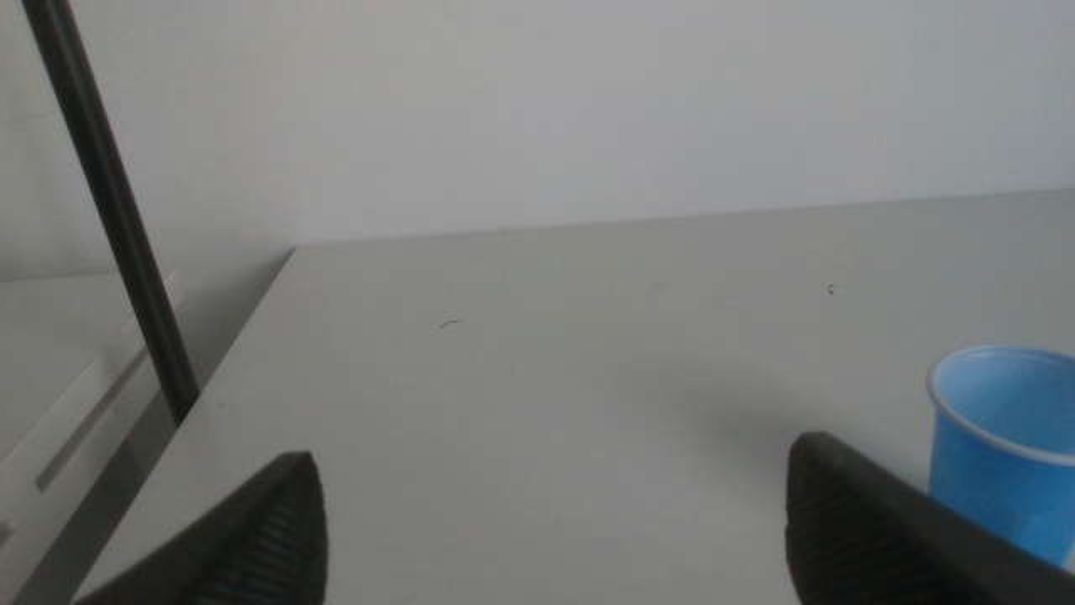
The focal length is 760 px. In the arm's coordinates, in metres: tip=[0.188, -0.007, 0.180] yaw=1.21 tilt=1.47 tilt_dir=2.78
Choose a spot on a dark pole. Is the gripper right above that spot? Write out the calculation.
Dark pole: pixel (116, 219)
Where the gripper would land: below the picture
Offset right in the picture ≈ -0.236 m
Offset up in the picture ≈ 0.304 m
Picture right, in the arm's axes = (cos(yaw), sin(yaw)) = (cos(1.21), sin(1.21)) = (0.353, 0.936)
Picture up, in the arm's axes = (-sin(yaw), cos(yaw)) = (-0.936, 0.353)
Move = offset right × picture right + offset up × picture up = -0.236 × (0.353, 0.936) + 0.304 × (-0.936, 0.353) = (-0.368, -0.114) m
Goal = tip + move = (0.188, -0.007) + (-0.368, -0.114) = (-0.180, -0.121) m
Distance to move = √((-0.368)² + (-0.114)²) = 0.385 m
Lined up (within 0.02 m)? 0.385 ≥ 0.02, so no
